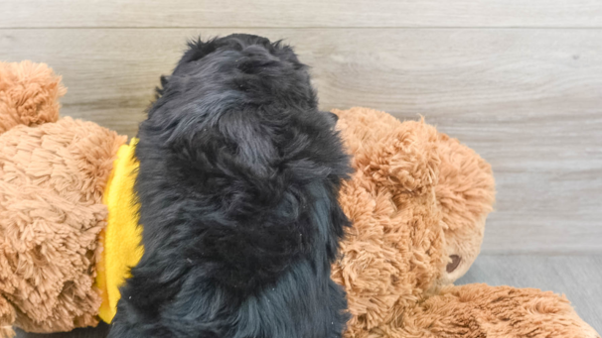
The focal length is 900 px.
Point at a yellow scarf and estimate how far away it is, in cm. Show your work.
Location: (118, 232)
Edge pixels: (108, 321), (132, 139)
Apparent size = sqrt((132 - 108)^2 + (321 - 139)^2) = 184 px
Real size: about 12.3 cm
Distance = focal length * real size / apparent size = 900 * 12.3 / 184 = 60.2 cm
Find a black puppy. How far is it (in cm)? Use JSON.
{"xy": [230, 249], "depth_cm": 50.4}
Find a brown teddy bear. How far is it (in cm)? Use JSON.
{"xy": [389, 270], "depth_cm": 62.3}
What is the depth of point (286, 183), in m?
0.51
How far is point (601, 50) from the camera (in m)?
0.71
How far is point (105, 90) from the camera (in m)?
0.73
